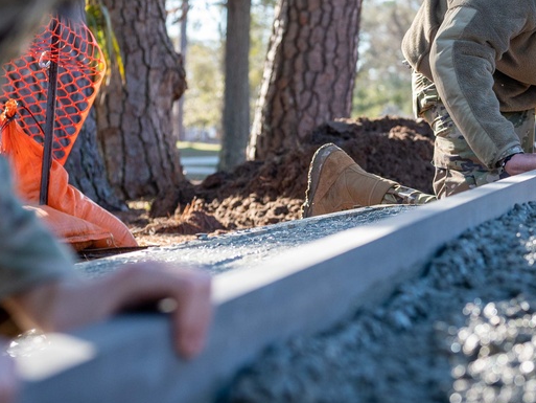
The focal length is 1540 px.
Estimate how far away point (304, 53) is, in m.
5.46
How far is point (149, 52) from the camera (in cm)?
515.9
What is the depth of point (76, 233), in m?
3.47
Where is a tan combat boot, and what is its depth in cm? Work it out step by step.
Position in the image: (341, 183)
Edge pixels: (307, 180), (395, 187)
Apparent size = √((395 − 307)² + (187 − 180)²) = 88 px
Physical size ≈ 22.6 cm
Distance from the camera = focal length × physical size / apparent size = 1540 × 22.6 / 88 = 395.5 cm
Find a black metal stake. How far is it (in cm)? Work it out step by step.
Position in the image: (49, 112)
Edge pixels: (43, 202), (55, 18)
Apparent size = √((55 − 43)² + (202 − 18)²) = 184 px
Physical size ≈ 43.0 cm
Distance from the camera = focal length × physical size / apparent size = 1540 × 43.0 / 184 = 359.9 cm
